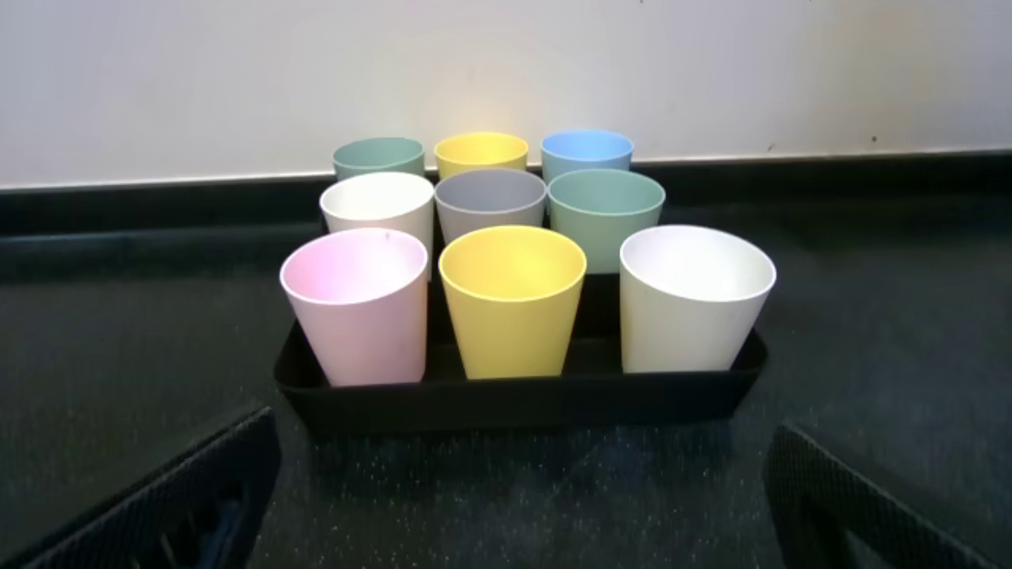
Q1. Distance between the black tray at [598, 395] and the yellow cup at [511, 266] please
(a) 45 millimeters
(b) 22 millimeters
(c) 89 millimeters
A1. c

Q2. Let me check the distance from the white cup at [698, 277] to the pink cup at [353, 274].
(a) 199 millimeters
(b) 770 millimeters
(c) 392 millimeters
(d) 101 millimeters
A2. a

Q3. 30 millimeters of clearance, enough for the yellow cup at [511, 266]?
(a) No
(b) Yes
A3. a

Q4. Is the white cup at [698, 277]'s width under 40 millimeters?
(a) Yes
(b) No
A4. b

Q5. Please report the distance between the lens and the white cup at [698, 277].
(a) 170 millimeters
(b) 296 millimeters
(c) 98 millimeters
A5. b

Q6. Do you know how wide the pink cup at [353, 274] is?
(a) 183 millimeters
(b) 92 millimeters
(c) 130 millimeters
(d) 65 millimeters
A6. d

